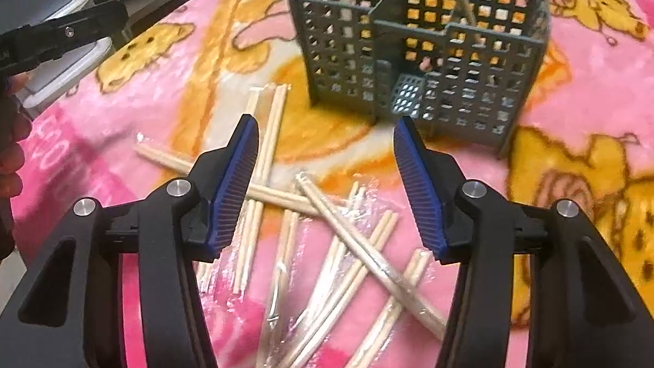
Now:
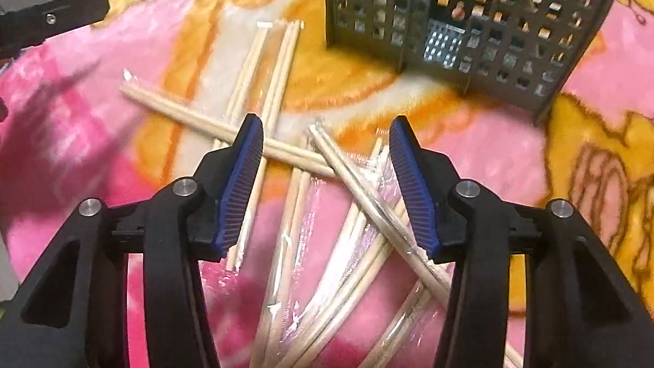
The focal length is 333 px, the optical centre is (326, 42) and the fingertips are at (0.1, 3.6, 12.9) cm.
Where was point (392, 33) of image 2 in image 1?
[363, 91]
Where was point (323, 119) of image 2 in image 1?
[308, 169]
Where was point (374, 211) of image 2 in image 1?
[352, 241]
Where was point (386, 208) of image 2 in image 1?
[362, 239]
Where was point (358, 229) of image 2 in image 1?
[339, 256]
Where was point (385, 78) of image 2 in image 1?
[361, 130]
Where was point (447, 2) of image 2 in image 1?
[414, 57]
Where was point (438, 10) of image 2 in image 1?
[406, 65]
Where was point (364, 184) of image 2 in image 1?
[343, 220]
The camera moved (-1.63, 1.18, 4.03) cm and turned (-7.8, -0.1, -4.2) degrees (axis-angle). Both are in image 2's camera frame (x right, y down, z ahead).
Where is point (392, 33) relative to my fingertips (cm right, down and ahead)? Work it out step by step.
Match in image 1: (363, 91)
Lens distortion: small
Corrected for the turn = (363, 91) rotated by (7.8, 0.1, 4.2) degrees = (361, 48)
Shift in x = 361 − 392 = -31 px
Pixels from centre = 361 − 326 = 35 px
Depth = (focal length × move right − pixels from centre × move ahead) ÷ shift = (333 × (-1.63) − 35 × 4.03) ÷ (-31) = (-542.79 − 141.05) ÷ (-31) = -683.84 ÷ (-31) = 22.1 cm
Right of the camera = (x − centre x) × depth ÷ focal length = (392 − 326) × 22.1 ÷ 333 = 4.4 cm
Down from the camera = (y − centre y) × depth ÷ focal length = (33 − 42) × 22.1 ÷ 333 = -0.6 cm
Offset = (right, down, depth) − fingertips = (4.4, -0.6, 22.1) − (0.1, 3.6, 12.9) = (4.3, -4.2, 9.2) cm
Between the fingers? no
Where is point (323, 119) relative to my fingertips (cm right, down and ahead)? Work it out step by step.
Match in image 1: (308, 169)
Lens distortion: small
Corrected for the turn = (308, 169) rotated by (7.8, 0.1, 4.2) degrees = (302, 118)
Shift in x = 302 − 323 = -21 px
Pixels from centre = 302 − 326 = -24 px
Depth = (focal length × move right − pixels from centre × move ahead) ÷ shift = (333 × (-1.63) − (-24) × 4.03) ÷ (-21) = (-542.79 − (-96.72)) ÷ (-21) = -446.07 ÷ (-21) = 21.2 cm
Right of the camera = (x − centre x) × depth ÷ focal length = (323 − 326) × 21.2 ÷ 333 = -0.2 cm
Down from the camera = (y − centre y) × depth ÷ focal length = (119 − 42) × 21.2 ÷ 333 = 4.9 cm
Offset = (right, down, depth) − fingertips = (-0.2, 4.9, 21.2) − (0.1, 3.6, 12.9) = (-0.3, 1.3, 8.3) cm
Between the fingers? no
